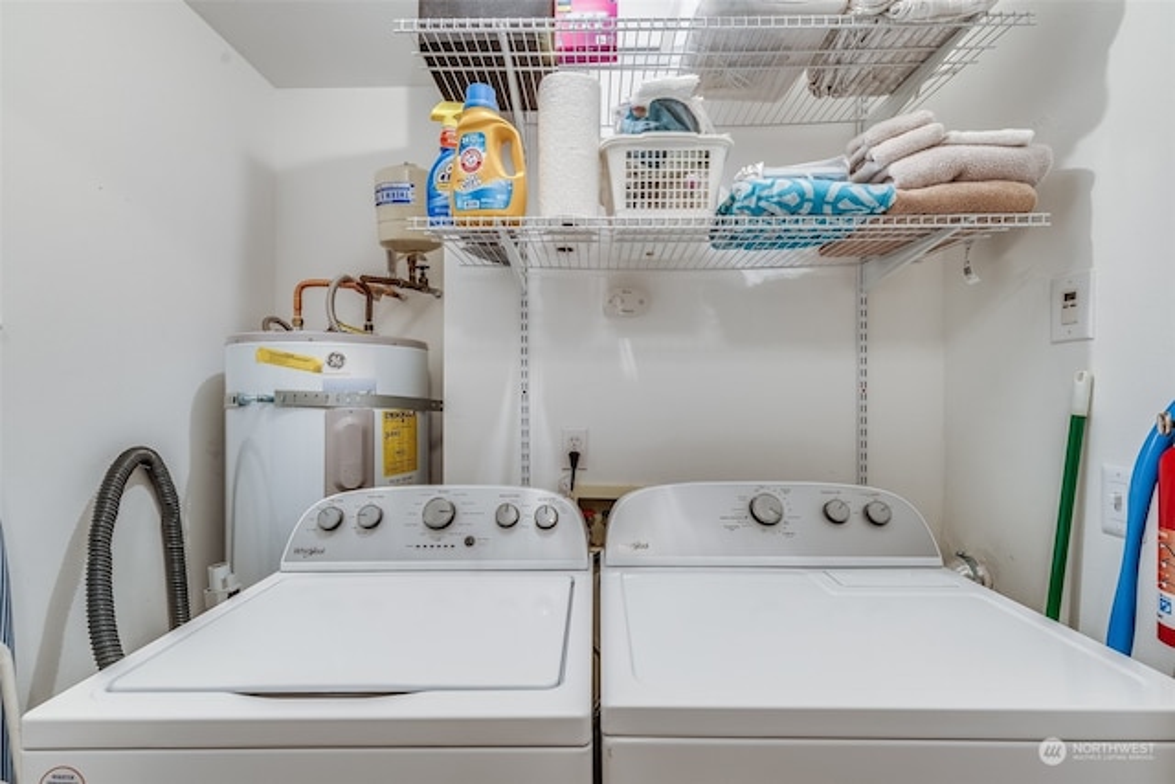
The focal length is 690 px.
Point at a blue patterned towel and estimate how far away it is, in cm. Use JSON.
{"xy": [795, 206], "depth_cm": 123.9}
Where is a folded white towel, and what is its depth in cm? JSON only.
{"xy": [970, 166], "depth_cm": 123.0}
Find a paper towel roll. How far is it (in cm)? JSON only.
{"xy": [570, 145], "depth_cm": 127.4}
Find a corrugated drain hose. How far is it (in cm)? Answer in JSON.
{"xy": [105, 557], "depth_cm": 133.5}
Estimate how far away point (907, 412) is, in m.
1.669
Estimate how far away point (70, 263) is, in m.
1.360
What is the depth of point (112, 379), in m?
1.451
